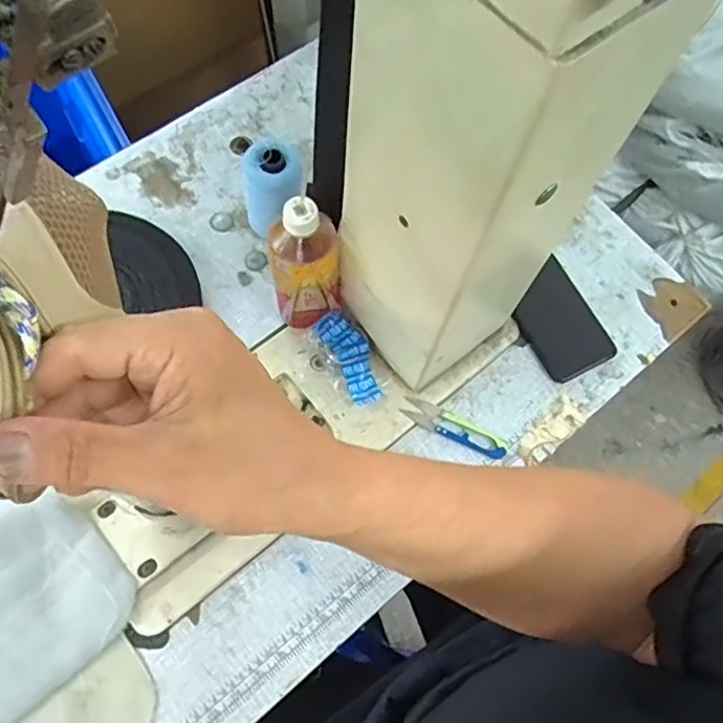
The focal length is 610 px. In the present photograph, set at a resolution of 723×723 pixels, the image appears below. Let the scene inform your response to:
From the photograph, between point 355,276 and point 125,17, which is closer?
point 355,276

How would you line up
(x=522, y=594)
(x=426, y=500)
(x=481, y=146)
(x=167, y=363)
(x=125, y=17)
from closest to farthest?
(x=167, y=363)
(x=426, y=500)
(x=522, y=594)
(x=481, y=146)
(x=125, y=17)

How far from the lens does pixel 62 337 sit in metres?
0.22

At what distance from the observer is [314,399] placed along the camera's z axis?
0.67 meters

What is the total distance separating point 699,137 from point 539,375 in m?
0.74

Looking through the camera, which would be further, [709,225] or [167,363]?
[709,225]

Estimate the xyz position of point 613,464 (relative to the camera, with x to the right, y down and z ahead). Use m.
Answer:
(0.582, 0.238, 1.415)

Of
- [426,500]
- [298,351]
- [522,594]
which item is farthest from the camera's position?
[298,351]

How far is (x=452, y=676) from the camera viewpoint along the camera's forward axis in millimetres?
562

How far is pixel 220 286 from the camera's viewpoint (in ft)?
2.32

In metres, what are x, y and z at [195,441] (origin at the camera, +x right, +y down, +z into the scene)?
(-0.058, 0.028, 0.216)

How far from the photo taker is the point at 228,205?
29.60 inches

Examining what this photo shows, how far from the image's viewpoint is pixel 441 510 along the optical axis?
0.878ft

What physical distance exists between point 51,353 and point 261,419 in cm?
7.8

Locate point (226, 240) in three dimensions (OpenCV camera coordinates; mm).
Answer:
(-161, -145, 734)

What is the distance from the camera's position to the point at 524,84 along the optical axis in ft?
0.94

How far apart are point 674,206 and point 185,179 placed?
3.172ft

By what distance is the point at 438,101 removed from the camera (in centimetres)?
34.5

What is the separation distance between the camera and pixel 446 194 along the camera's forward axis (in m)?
0.39

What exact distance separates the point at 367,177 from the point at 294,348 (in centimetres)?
27.0

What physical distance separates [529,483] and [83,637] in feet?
1.56

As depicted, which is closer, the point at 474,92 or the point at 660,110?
the point at 474,92

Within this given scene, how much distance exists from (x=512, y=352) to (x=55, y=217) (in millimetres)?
538
